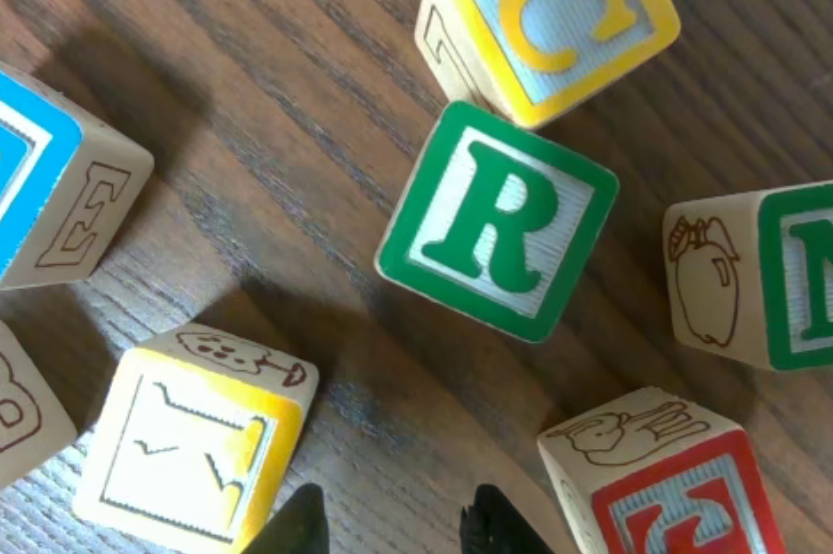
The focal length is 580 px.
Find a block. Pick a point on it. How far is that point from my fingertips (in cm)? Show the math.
Where the fingertips would meet: pixel (386, 519), depth ≈ 9.5 cm
Block: pixel (507, 199), depth ≈ 8.9 cm
Forward = object depth - fingertip depth = 8.9 - 9.5 = -0.6 cm
Right of the fingertips ≈ 1.9 cm
Down from the fingertips ≈ -5.2 cm
Straight-line distance = sqrt(forward^2 + right^2 + down^2) = sqrt((-0.6)^2 + 1.9^2 + (-5.2)^2) = 5.6 cm
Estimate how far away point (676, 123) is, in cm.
11.9
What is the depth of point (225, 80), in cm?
11.4
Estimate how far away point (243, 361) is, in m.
0.102
